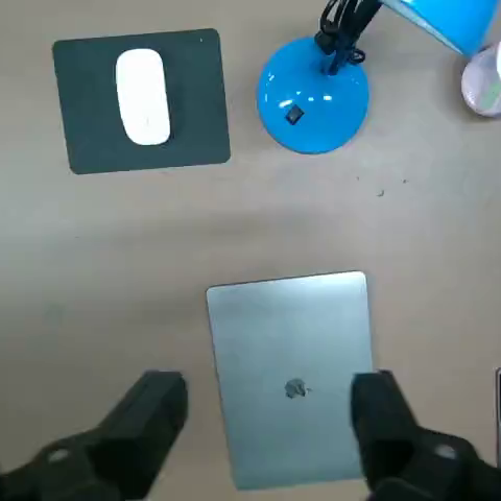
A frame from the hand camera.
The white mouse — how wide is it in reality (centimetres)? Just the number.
5.8
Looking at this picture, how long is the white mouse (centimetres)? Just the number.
11.1
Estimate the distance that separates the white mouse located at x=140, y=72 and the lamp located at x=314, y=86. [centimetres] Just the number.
20.9
